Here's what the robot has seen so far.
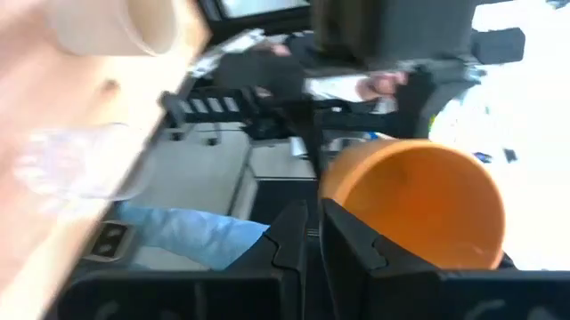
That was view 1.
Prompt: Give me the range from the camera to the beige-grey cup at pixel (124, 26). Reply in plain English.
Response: I'd estimate 251 millimetres.

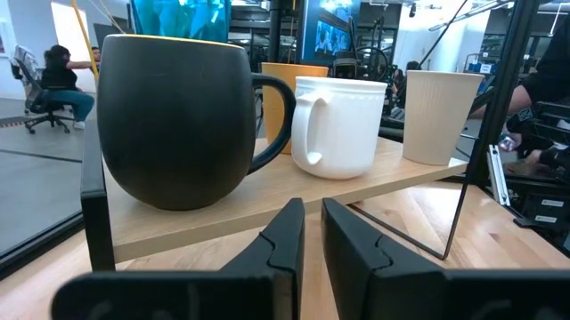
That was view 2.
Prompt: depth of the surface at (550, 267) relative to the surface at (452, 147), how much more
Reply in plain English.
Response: Roughly 69 millimetres farther from the camera.

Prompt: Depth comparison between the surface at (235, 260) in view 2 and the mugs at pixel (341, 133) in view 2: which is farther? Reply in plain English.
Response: The mugs at pixel (341, 133) in view 2, it's more distant.

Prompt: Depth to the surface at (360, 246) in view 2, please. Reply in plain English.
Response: Maybe 68 millimetres.

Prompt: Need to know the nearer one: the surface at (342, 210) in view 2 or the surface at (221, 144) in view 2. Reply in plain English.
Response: It's the surface at (342, 210) in view 2.

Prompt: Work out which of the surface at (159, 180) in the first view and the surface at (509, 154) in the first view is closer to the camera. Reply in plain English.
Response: The closer one is the surface at (159, 180) in the first view.

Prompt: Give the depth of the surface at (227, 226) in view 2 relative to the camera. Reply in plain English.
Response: Looks like 183 millimetres.

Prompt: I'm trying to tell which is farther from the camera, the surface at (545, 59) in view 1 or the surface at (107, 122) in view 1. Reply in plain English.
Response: The surface at (545, 59) in view 1 sits farther back.

